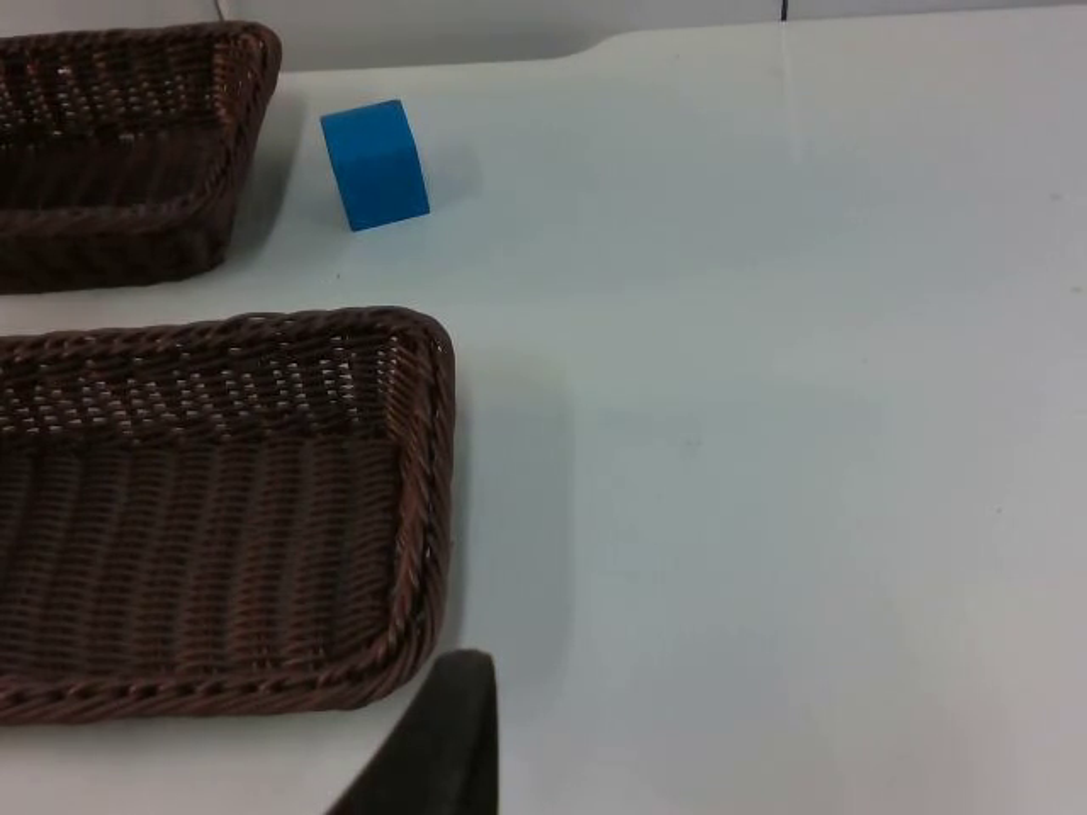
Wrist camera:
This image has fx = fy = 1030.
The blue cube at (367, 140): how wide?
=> about 5 cm
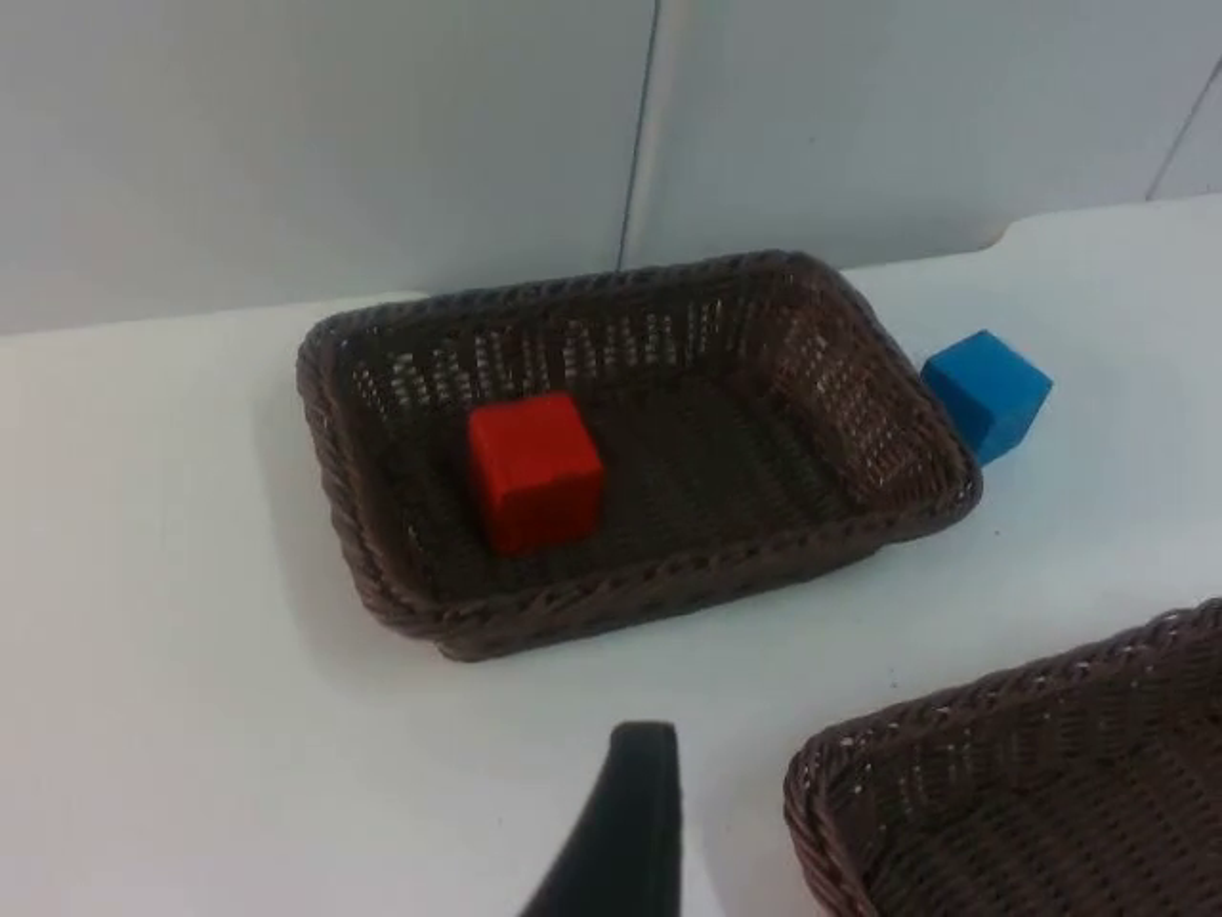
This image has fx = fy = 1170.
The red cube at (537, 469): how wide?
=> about 6 cm
